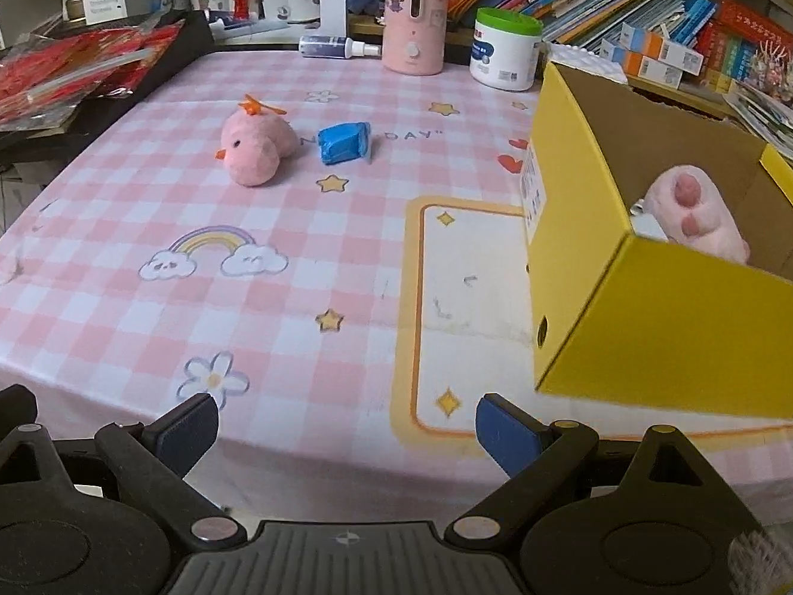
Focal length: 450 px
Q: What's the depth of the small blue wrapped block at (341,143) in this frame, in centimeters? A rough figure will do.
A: Estimated at 37 cm.
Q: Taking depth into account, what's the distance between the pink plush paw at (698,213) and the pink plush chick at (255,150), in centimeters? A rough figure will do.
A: About 35 cm.
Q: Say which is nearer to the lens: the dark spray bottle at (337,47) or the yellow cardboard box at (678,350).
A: The yellow cardboard box, it seems.
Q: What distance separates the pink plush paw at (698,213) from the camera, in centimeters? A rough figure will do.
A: It's 25 cm away.
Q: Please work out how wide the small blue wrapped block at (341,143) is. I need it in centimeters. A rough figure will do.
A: Approximately 5 cm.
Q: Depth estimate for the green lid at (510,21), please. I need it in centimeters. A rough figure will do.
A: Maybe 46 cm.
